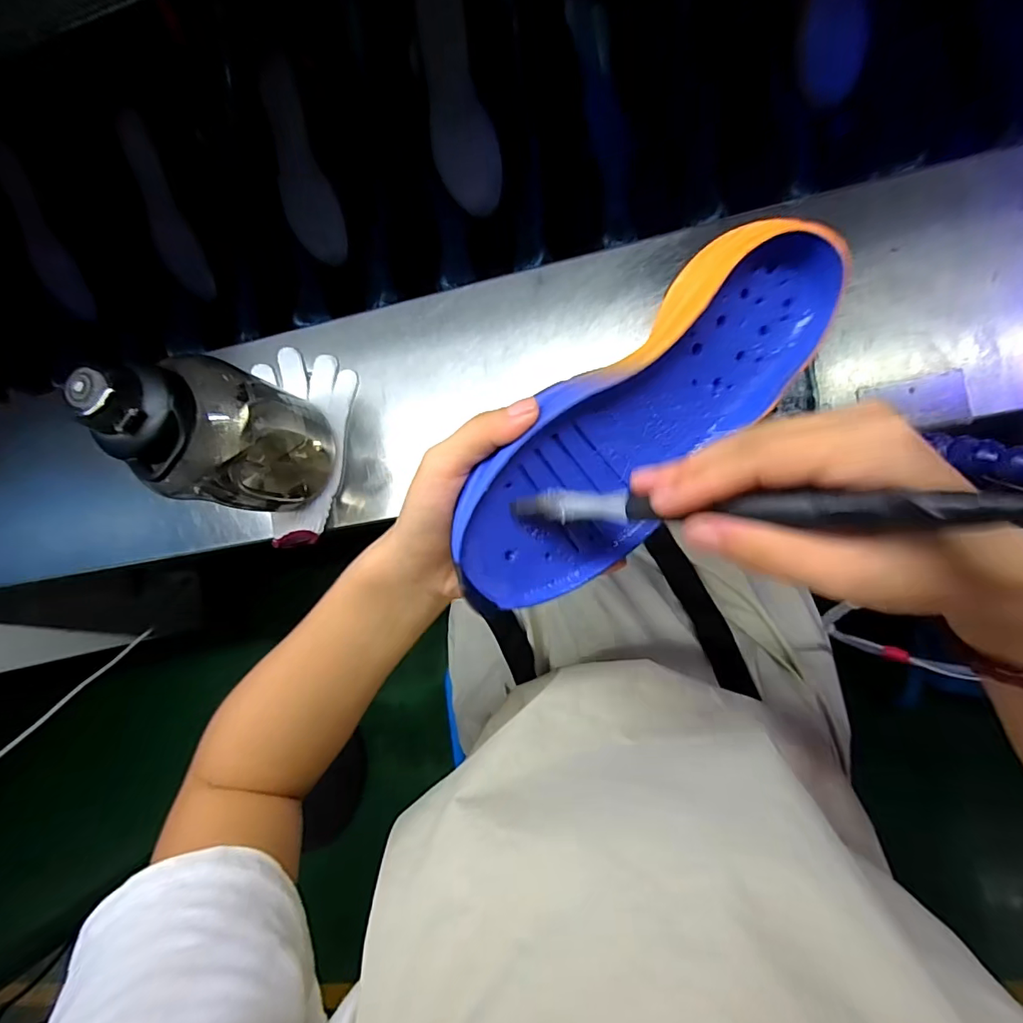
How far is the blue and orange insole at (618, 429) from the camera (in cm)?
25.2
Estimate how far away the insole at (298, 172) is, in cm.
59.1
